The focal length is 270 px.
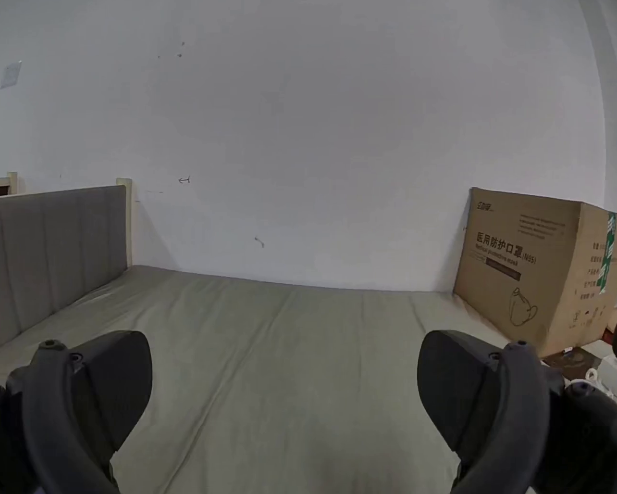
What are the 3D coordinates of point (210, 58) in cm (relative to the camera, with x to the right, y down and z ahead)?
(-39.1, -76.0, 88.2)

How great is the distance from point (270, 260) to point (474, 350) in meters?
1.063

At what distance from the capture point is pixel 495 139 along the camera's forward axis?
41.08 inches

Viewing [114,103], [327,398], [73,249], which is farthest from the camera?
[114,103]

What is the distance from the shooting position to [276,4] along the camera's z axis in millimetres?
832

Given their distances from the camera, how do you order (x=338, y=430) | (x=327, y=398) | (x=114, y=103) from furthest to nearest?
1. (x=114, y=103)
2. (x=327, y=398)
3. (x=338, y=430)

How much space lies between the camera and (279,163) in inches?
40.18

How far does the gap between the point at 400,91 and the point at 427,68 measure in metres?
0.190

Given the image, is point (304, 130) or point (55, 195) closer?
point (55, 195)

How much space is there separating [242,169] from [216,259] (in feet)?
1.274

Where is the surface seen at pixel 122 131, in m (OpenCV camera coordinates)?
(-0.807, -0.484, 0.928)

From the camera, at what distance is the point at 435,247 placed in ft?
3.789

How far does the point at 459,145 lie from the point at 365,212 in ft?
1.759

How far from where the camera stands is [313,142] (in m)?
1.009

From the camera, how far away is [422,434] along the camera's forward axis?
42.8 cm

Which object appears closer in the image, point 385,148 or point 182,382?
point 182,382

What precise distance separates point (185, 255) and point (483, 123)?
58.11 inches

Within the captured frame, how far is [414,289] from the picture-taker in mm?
1195

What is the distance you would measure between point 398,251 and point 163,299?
3.078ft

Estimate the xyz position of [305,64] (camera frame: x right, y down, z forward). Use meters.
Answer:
(0.000, -0.718, 0.922)

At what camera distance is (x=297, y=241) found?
1.102 meters

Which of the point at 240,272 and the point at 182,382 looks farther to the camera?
the point at 240,272

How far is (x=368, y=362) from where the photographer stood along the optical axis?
2.163 feet
